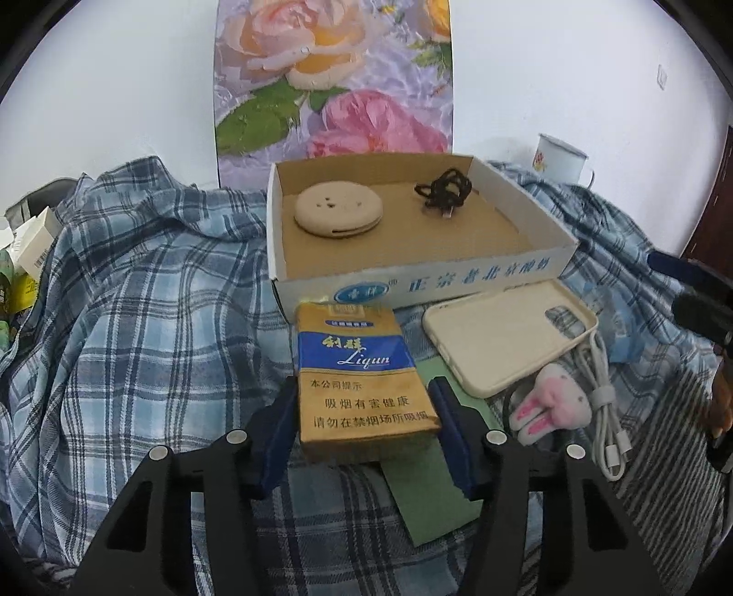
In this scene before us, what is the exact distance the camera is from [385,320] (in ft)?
0.506

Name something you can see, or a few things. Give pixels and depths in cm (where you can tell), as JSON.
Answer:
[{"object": "open cardboard box", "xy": [458, 282], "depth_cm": 17.4}, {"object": "round beige compact", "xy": [338, 210], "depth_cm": 23.2}, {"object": "black hair tie", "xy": [442, 188]}, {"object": "blue plaid shirt", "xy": [138, 321], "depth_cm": 15.5}, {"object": "floral board", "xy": [335, 78], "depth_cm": 24.2}]

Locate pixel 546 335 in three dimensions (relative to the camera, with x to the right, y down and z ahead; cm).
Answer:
(13.4, 1.9, 17.8)

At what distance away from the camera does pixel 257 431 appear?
82 millimetres

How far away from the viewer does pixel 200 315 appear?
16.6 cm

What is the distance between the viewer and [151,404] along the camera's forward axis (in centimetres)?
12.9

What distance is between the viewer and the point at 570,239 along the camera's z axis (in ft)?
0.628

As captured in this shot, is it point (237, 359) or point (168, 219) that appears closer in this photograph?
point (237, 359)

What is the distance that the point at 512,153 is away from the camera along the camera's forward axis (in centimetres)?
45.7

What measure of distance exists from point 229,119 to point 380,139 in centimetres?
18.3

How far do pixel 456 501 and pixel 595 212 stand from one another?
494 mm

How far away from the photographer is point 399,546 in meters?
0.091

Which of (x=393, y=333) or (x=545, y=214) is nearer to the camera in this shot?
(x=393, y=333)

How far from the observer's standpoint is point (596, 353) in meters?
0.146

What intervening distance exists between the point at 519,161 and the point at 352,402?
1.991 ft

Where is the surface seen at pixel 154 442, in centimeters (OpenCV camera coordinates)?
(-12.1, 7.6, 11.4)

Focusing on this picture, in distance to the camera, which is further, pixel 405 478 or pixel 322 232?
pixel 322 232

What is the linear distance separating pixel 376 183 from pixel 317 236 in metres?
0.116
